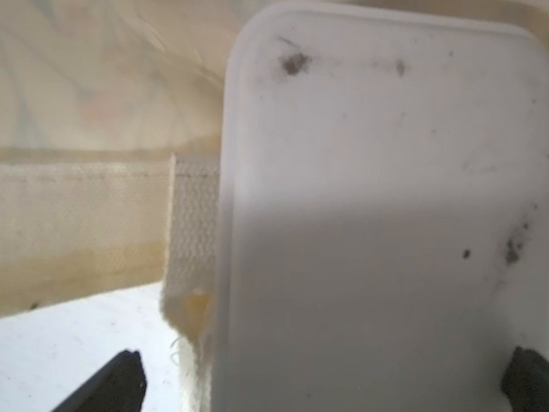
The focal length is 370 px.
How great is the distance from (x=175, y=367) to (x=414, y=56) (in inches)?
5.59

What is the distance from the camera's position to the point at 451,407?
96 millimetres

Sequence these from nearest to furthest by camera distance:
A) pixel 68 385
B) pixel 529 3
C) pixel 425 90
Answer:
pixel 425 90 → pixel 529 3 → pixel 68 385

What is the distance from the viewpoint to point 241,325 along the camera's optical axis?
0.091 metres

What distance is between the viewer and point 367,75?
84 mm

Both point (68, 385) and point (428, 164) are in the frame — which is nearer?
point (428, 164)

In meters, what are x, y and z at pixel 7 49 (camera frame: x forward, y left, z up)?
(0.091, 0.060, 0.034)

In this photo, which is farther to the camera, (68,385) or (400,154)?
(68,385)

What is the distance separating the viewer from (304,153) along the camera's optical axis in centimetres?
8.6

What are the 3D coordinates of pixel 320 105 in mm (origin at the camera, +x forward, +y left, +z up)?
(85, -11, 22)

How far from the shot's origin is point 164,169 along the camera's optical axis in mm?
97

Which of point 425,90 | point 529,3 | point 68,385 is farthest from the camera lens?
point 68,385

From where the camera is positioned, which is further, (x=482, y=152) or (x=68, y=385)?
(x=68, y=385)

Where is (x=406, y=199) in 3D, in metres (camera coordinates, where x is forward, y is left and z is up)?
(0.088, -0.032, 0.002)

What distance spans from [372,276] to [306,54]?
0.051m

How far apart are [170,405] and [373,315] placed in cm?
11.0

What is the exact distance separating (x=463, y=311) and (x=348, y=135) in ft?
0.167

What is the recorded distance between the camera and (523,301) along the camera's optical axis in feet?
0.304

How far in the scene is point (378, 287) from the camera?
3.57 inches

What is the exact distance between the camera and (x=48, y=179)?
86mm

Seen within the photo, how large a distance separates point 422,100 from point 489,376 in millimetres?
68

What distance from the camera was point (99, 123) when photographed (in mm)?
95
